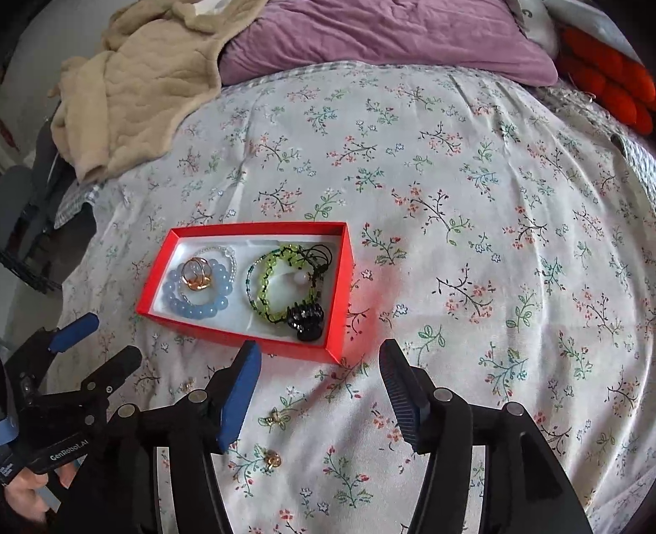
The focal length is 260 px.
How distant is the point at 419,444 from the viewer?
0.06 m

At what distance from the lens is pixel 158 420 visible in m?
0.06

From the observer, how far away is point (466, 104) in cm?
28.8

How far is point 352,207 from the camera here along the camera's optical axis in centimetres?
26.9

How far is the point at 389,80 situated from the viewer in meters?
0.34

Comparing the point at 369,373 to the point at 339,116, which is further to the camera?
the point at 339,116

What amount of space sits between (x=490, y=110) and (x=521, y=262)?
243mm

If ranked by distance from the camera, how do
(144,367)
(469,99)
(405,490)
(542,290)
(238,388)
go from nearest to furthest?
(238,388)
(405,490)
(542,290)
(144,367)
(469,99)

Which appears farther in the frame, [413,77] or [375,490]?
[413,77]

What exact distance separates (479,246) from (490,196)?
7.2 centimetres

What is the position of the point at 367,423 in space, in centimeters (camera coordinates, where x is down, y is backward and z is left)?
(11.7, -16.8, -3.0)

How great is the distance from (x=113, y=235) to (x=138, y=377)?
342 millimetres

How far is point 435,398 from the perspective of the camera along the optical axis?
7.2 centimetres

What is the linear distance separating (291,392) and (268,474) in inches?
3.11

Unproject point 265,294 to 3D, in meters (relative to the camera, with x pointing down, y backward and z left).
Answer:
(0.021, -0.200, 0.049)

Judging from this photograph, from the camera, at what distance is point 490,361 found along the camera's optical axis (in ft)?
0.56

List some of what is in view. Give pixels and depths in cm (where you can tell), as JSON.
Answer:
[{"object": "green bead bracelet", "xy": [267, 289]}, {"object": "red box", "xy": [161, 266], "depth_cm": 22.4}, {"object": "purple pillow", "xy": [384, 33]}, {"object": "blue bead bracelet", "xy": [199, 309]}, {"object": "beige blanket", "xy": [140, 87]}]

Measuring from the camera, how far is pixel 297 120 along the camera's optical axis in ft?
1.09
